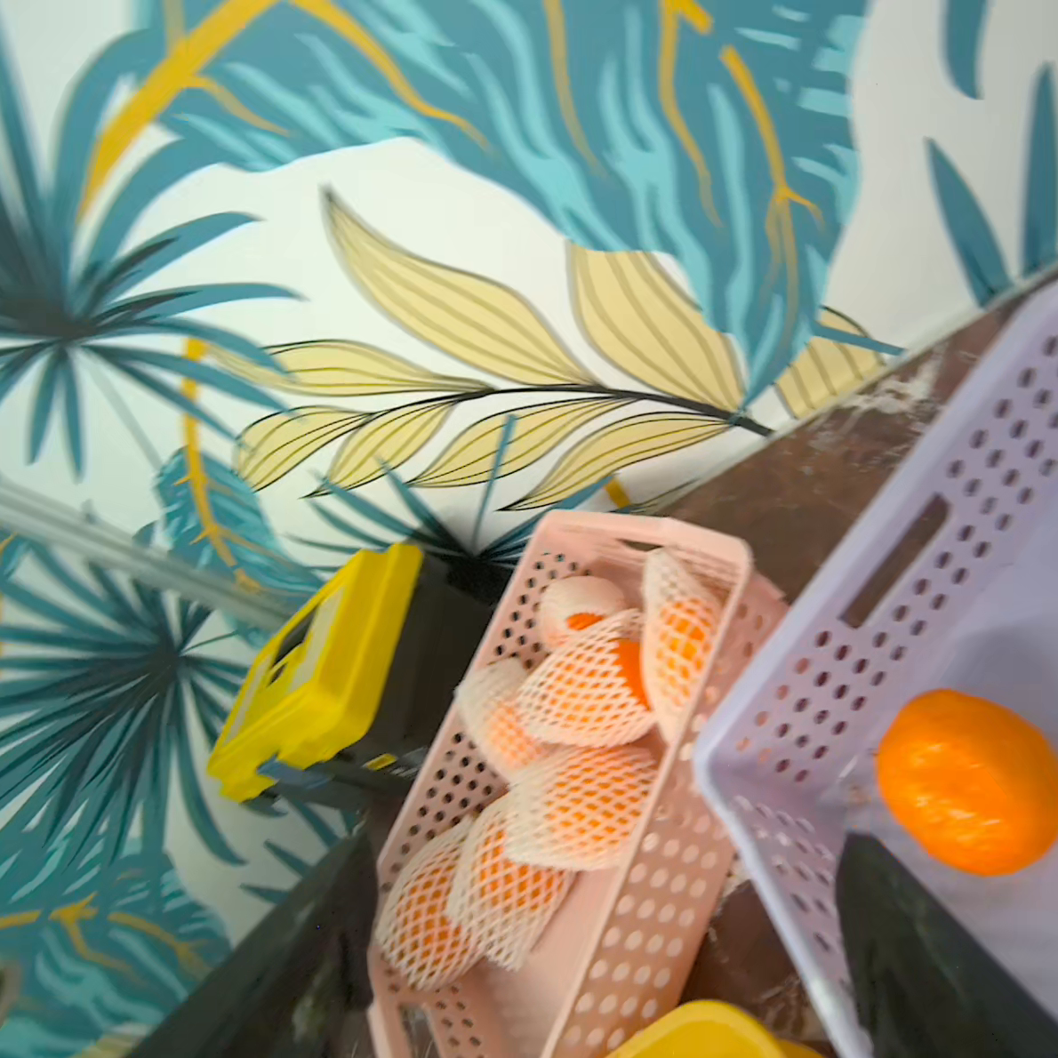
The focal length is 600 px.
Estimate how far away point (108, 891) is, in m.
0.633
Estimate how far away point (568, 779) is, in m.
0.382
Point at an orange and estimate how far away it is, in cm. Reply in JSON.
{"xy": [973, 783], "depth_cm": 22.1}
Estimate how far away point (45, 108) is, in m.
0.382
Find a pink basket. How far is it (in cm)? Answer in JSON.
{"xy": [606, 968], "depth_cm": 29.0}
